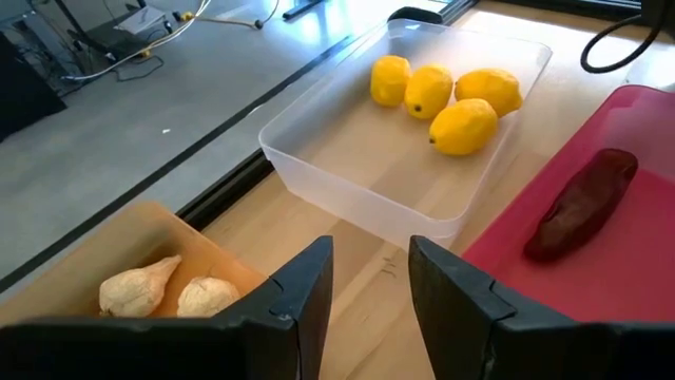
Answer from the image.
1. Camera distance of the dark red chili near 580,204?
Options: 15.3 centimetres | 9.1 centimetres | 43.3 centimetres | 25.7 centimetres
25.7 centimetres
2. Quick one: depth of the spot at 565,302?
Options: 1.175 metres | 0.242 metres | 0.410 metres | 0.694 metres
0.242 metres
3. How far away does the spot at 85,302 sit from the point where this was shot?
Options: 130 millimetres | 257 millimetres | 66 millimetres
257 millimetres
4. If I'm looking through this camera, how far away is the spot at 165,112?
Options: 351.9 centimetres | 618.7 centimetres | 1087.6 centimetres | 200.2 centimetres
200.2 centimetres
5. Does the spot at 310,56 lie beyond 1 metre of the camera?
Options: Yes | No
Yes
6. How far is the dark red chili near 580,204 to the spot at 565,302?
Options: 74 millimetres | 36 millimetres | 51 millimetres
74 millimetres
